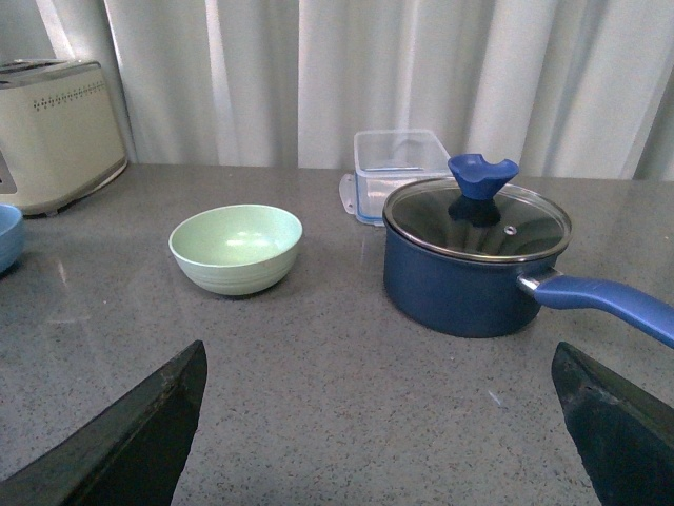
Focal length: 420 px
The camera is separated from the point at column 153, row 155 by 78.5 centimetres.
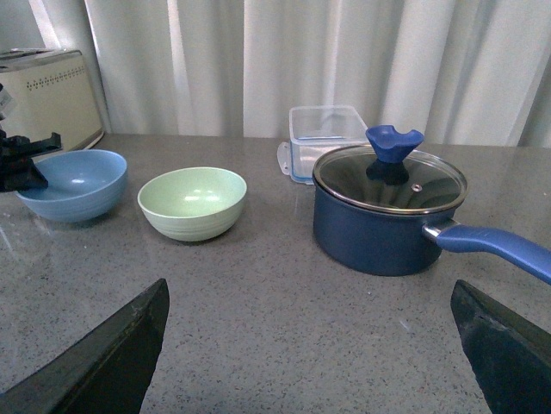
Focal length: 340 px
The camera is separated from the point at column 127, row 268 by 39.2 centimetres.
